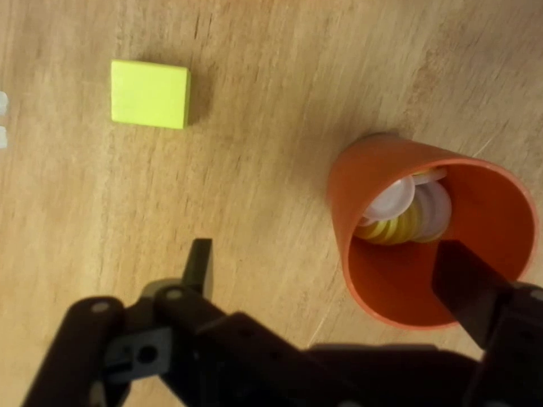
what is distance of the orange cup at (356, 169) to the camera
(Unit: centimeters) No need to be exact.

about 19 cm

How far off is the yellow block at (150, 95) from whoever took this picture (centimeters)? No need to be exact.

about 19 cm

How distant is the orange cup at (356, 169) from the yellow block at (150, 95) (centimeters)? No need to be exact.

about 10 cm

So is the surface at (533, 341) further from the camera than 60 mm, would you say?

yep

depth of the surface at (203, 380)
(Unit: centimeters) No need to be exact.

about 10 cm

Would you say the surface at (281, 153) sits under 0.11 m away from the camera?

nope

